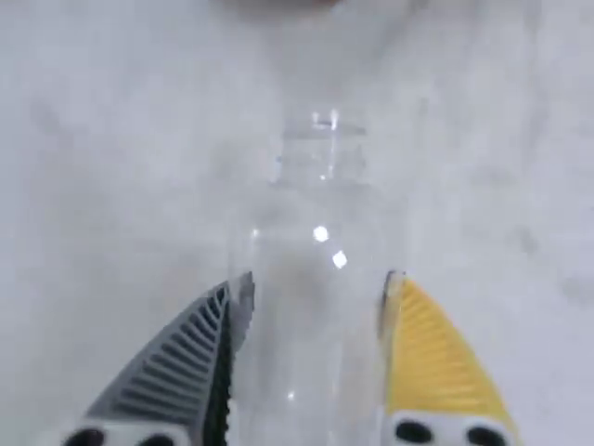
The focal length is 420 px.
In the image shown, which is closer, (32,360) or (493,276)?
(493,276)

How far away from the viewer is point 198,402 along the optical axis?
0.100m

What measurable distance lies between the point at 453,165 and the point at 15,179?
187 millimetres

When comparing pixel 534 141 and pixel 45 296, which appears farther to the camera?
pixel 45 296

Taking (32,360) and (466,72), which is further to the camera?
(32,360)

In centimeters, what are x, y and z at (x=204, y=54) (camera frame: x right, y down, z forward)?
(-3.7, -6.8, 16.7)

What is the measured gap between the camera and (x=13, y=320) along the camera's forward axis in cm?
19.8

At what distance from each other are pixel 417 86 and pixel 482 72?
2.2cm

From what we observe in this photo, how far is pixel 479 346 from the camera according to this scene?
15.5 cm

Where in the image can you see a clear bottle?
(319, 214)

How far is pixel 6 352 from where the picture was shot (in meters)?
0.202

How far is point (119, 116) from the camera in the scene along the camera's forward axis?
176 mm

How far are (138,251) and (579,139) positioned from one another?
0.173 metres

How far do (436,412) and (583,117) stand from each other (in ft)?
0.363

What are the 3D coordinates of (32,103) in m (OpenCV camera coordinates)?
(-0.115, -0.053, 0.183)

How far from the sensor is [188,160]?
0.567 ft

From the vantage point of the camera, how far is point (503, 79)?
145mm

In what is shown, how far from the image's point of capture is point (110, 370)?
0.190 m
